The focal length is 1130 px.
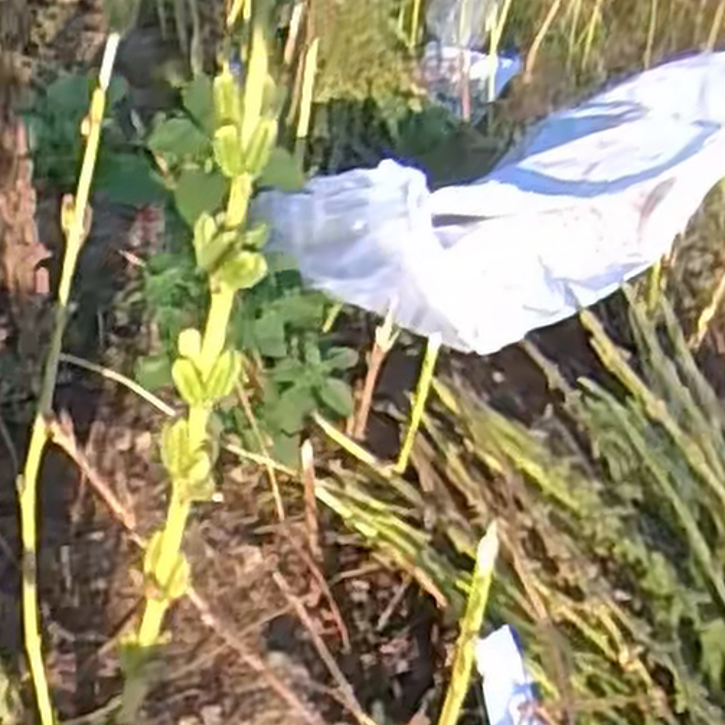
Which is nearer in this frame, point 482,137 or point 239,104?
point 239,104

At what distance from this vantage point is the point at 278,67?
2.34m

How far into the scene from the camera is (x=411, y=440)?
5.121 feet

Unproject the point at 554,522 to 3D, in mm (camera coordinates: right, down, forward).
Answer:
(240, 201, 1417)

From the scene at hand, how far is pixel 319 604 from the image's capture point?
151.2cm

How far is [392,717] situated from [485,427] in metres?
0.39

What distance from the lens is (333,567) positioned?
1.56 meters

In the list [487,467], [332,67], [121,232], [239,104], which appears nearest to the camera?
[239,104]

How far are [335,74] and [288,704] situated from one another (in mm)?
1465

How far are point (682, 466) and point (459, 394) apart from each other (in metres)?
0.30

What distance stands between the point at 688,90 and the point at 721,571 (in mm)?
898

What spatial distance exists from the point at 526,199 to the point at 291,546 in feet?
2.12

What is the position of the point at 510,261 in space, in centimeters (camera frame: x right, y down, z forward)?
(22.1, -15.0, 170.4)

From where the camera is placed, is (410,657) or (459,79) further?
(459,79)

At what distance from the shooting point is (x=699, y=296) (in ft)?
6.98

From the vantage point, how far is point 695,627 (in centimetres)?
124.3

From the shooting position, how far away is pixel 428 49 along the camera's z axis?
288.8 centimetres

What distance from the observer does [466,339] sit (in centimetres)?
163.4

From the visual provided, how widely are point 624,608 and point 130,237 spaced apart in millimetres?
1253

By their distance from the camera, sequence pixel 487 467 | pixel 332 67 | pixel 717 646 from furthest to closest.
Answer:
pixel 332 67 > pixel 487 467 > pixel 717 646

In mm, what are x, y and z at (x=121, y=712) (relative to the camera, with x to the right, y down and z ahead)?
(-138, 201, 636)

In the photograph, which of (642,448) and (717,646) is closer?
(717,646)

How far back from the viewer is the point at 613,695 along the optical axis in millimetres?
1297
